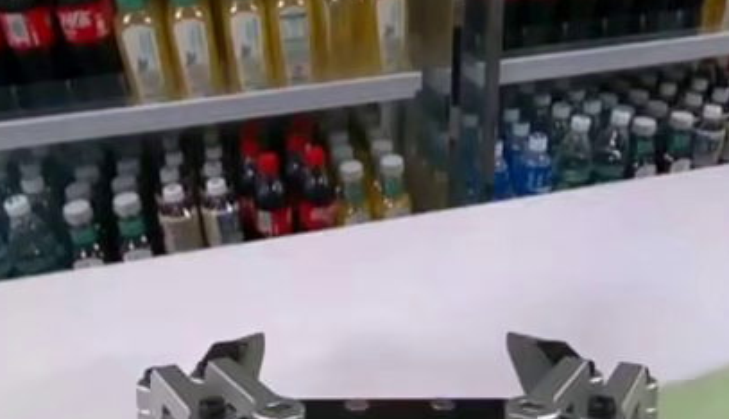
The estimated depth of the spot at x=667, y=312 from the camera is 32.0 cm.
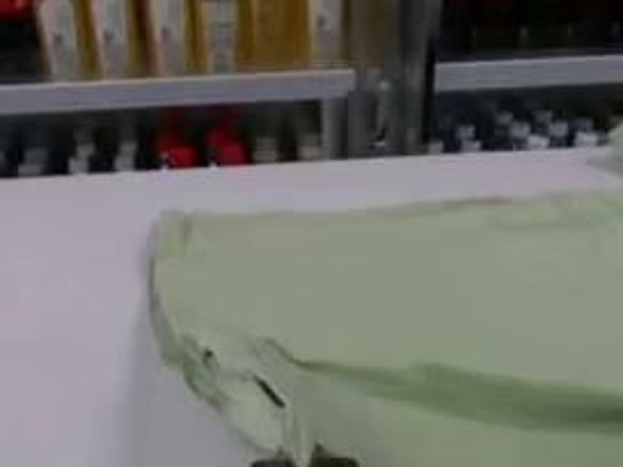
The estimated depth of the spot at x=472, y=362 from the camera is 36.8 cm.
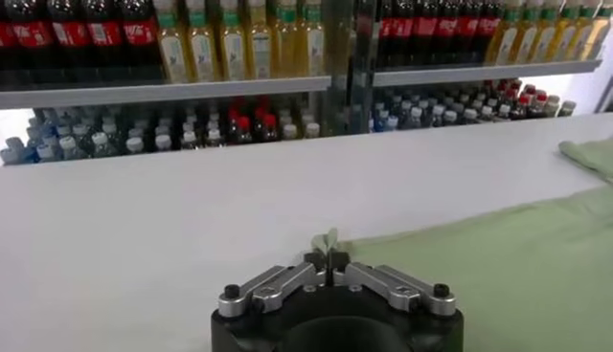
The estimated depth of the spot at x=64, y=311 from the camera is 18.9 cm.
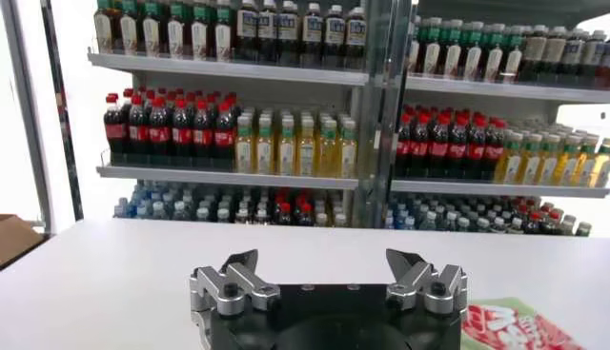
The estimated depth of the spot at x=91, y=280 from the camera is 40.2 cm.
